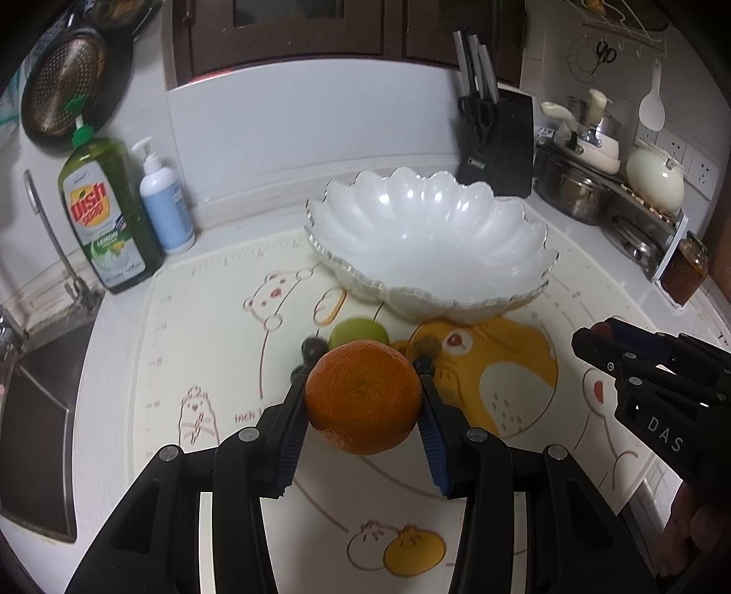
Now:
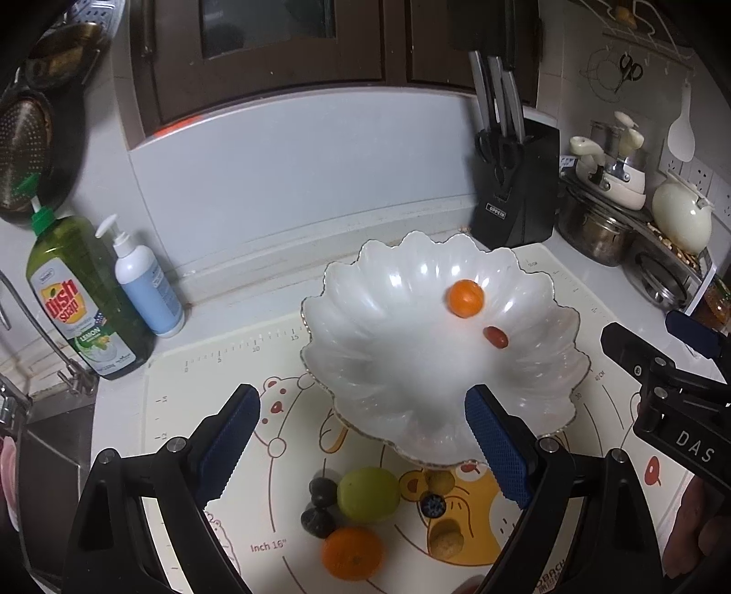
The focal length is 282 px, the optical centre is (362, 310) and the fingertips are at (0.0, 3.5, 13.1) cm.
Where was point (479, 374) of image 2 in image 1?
[460, 272]
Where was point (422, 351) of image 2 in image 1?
[408, 255]
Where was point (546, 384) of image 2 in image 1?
[520, 278]
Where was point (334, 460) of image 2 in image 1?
[326, 331]
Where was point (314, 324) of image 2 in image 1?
[317, 219]
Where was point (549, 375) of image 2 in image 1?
[523, 272]
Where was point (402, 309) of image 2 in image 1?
[390, 223]
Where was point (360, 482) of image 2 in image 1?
[353, 329]
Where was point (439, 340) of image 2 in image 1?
[423, 249]
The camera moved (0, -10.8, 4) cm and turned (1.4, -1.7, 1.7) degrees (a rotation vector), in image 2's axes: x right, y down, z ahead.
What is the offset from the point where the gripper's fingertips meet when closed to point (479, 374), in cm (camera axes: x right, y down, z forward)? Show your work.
In image 1: (460, 272)
Lens distortion: too large to triangulate
Depth by eye ≈ 27.2 cm
Right of the camera ≈ 12.3 cm
Down from the camera ≈ 6.8 cm
From the fingertips = (right, down, depth) - fingertips = (12.3, 6.8, 27.2) - (0.0, 3.5, 13.1) = (12.3, 3.3, 14.1) cm
If I closed now, would that point be between the fingertips? no
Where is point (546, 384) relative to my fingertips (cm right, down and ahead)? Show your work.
In image 1: (520, 278)
Lens distortion: too large to triangulate
Depth by eye ≈ 23.2 cm
Right of the camera ≈ 18.5 cm
Down from the camera ≈ 7.5 cm
From the fingertips = (right, down, depth) - fingertips = (18.5, 7.5, 23.2) - (0.0, 3.5, 13.1) = (18.5, 4.0, 10.1) cm
If I closed now, would that point be between the fingertips? no
